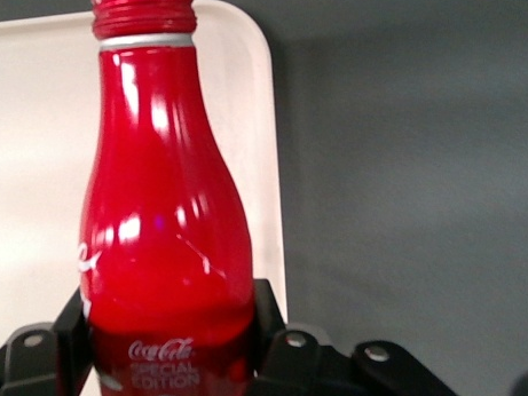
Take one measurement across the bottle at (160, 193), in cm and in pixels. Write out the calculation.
Physical size ≈ 3.9 cm
Endpoints: (86, 197), (236, 190)
Apparent size = √((236 - 86)² + (197 - 190)²) = 150 px
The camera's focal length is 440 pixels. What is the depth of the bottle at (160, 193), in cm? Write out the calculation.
Distance from the camera = focal length · physical size / apparent size = 440 · 3.9 / 150 = 11.4 cm
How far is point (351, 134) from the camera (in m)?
0.23
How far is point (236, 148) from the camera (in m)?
0.24
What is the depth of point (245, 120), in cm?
23.8
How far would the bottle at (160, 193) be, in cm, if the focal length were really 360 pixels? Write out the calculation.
Distance from the camera = focal length · physical size / apparent size = 360 · 3.9 / 150 = 9.4 cm
